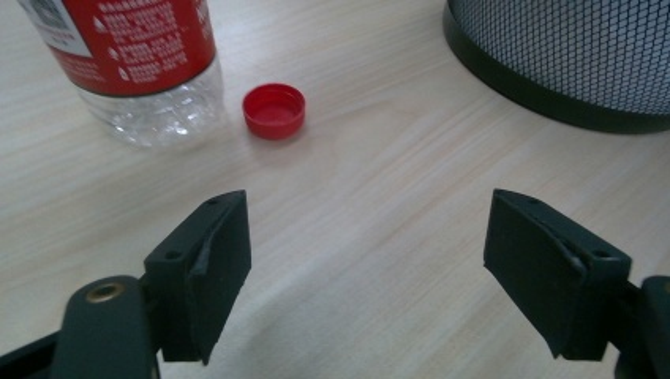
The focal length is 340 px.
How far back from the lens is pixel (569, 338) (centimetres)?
6.9 cm
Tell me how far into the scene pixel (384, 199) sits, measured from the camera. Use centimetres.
16.5 cm
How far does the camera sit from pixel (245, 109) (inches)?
7.0 in
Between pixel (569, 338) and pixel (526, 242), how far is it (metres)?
0.022 m
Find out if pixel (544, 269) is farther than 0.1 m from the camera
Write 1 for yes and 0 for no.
0
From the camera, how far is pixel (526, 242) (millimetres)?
81 mm
